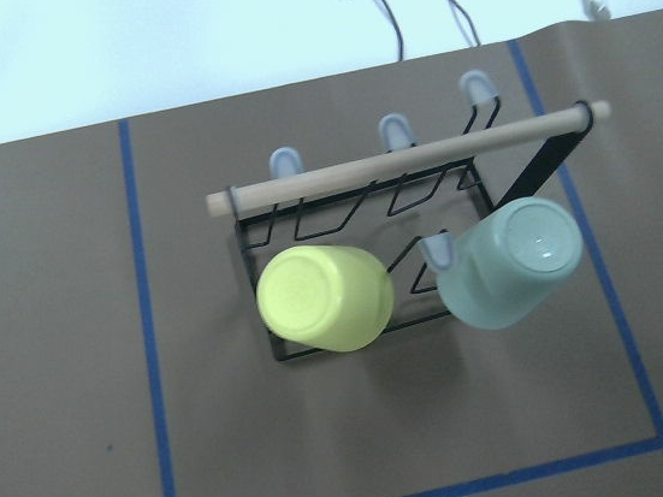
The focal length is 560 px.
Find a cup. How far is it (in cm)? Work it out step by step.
Location: (324, 297)
Edges: (324, 246), (324, 348)
Apparent size = 348 − 246 = 102 px
True size ≈ 6.3 cm
Distance = focal length × true size ÷ apparent size = 560 × 6.3 ÷ 102 = 34.6 cm
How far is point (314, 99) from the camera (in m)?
0.554
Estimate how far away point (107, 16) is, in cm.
72.0
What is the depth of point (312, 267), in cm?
32.6
